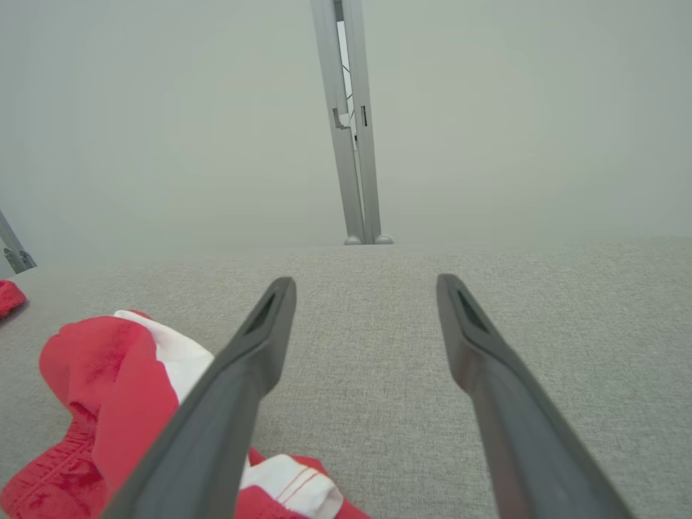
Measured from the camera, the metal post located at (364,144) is 67.1 cm away.
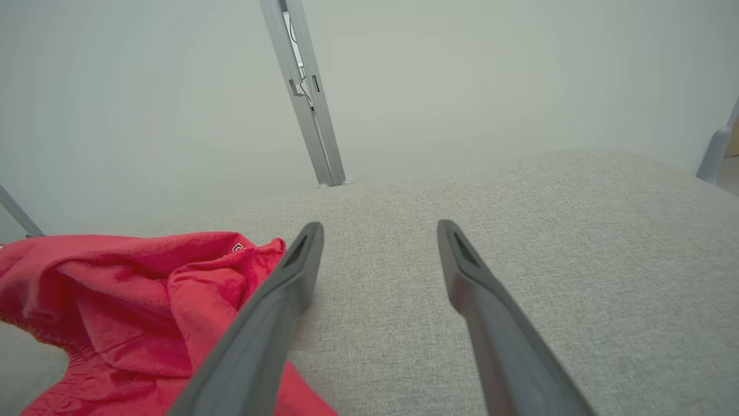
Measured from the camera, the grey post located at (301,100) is 64.8 cm away.
